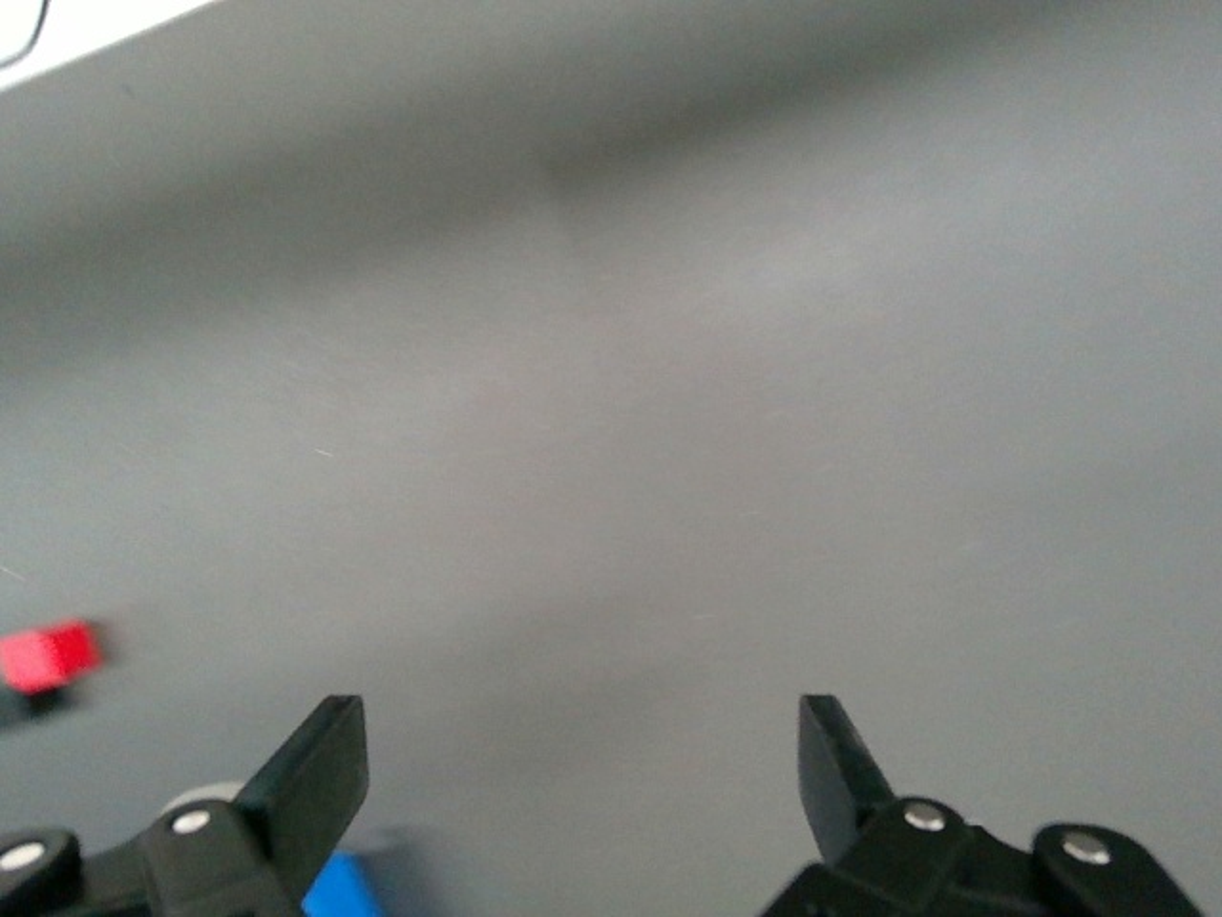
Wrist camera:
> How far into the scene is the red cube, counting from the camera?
around 519 millimetres
